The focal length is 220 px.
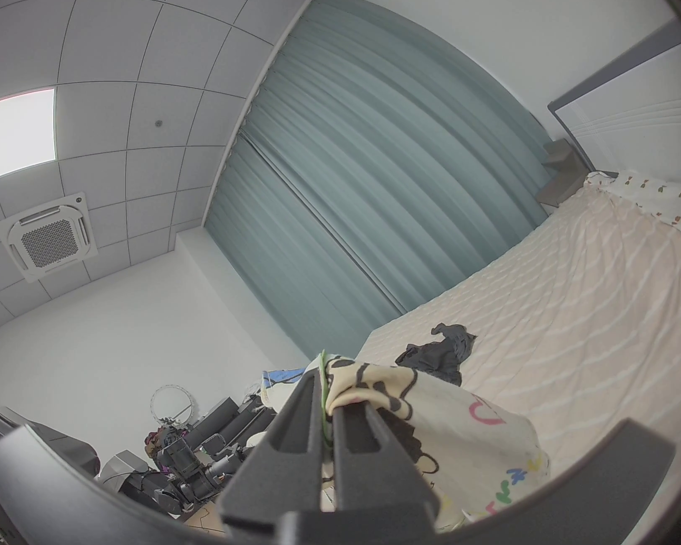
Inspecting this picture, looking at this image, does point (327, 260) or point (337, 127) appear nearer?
point (337, 127)

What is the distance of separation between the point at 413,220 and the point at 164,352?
297.1 cm

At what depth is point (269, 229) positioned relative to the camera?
2258mm

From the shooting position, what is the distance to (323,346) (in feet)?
8.399

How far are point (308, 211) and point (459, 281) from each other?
1.424 m

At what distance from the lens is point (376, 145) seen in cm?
145.6

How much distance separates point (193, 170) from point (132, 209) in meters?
0.803

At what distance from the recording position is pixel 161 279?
237.4cm

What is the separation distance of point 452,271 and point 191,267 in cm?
309.3

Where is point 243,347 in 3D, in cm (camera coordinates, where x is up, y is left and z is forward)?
(-100.2, 125.2, 261.3)

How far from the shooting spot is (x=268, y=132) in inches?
70.77

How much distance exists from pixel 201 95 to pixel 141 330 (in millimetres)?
2632

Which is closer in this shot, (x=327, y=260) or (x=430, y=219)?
(x=430, y=219)

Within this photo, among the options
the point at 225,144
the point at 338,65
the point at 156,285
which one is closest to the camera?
the point at 338,65

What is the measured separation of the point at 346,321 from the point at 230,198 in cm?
201.4

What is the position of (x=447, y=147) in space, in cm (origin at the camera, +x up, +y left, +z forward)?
(83.0, -75.1, 126.3)

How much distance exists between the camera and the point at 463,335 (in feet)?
2.690

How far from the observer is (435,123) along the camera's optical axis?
122.5cm

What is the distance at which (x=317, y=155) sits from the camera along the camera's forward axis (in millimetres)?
1692

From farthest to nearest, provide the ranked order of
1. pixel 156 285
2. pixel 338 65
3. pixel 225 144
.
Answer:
pixel 156 285 > pixel 225 144 > pixel 338 65

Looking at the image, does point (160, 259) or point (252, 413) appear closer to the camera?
point (252, 413)

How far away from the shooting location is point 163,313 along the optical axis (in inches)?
86.58

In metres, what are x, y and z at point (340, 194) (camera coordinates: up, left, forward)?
(0.651, -0.003, 1.749)
